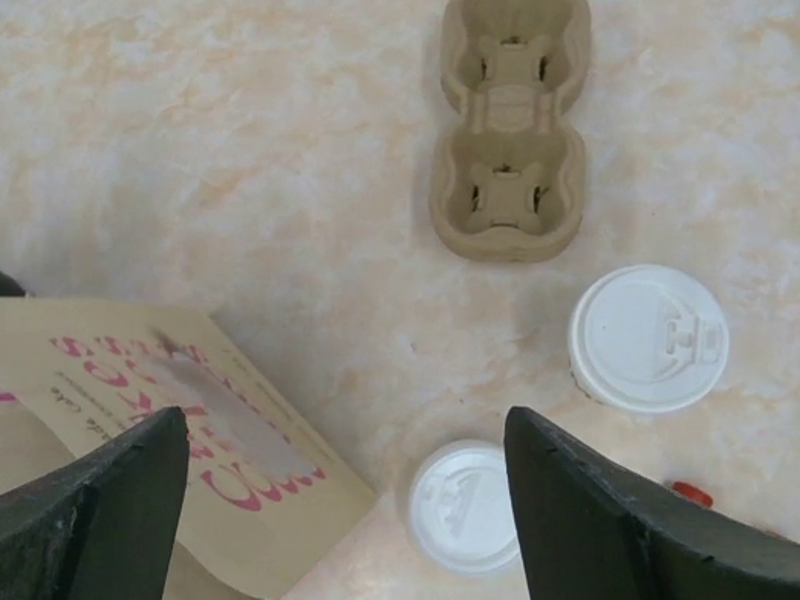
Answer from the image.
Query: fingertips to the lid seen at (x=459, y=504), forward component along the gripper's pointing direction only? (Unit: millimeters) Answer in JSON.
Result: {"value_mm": 122}
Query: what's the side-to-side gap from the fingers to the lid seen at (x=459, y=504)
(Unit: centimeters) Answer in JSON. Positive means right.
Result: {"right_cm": 7.1}
